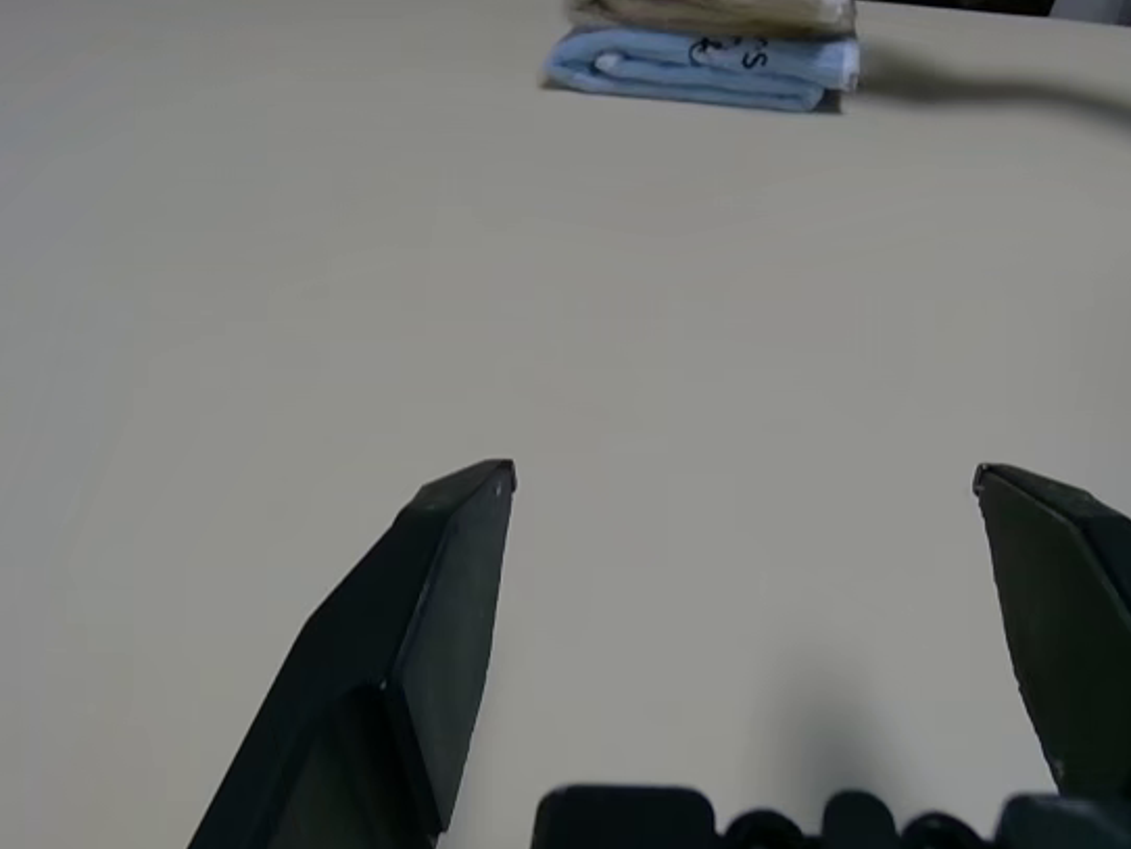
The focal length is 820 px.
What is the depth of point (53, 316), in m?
0.272
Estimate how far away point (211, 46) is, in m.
0.560
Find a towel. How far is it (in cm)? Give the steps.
Location: (614, 61)
Edges: (548, 62), (856, 77)
Apparent size = √((856 − 548)² + (77 − 62)²) = 308 px
Physical size ≈ 18.7 cm
Depth = focal length × physical size / apparent size = 820 × 18.7 / 308 = 49.8 cm
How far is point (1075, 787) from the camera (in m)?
0.088
